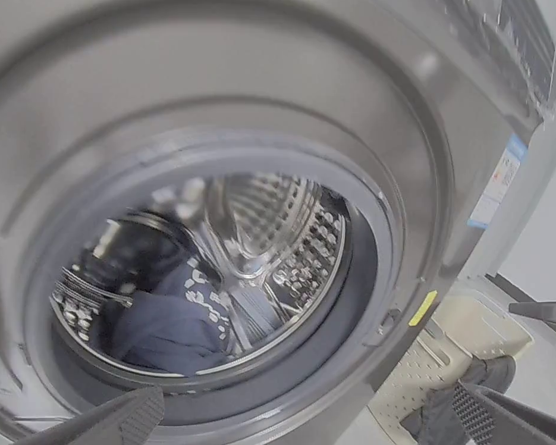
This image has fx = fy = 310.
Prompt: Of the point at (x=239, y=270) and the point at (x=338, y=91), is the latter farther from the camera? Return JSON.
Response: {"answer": false}

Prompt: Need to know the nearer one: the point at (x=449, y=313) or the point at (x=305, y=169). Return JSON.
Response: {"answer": "point at (x=305, y=169)"}

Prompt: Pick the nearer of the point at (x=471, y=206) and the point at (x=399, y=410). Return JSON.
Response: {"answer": "point at (x=471, y=206)"}

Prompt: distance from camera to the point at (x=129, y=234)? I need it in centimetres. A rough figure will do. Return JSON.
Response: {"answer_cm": 50}

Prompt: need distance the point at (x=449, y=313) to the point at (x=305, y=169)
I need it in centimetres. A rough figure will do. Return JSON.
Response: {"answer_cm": 89}

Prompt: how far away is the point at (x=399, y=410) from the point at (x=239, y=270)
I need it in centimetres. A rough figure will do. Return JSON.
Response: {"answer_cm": 52}

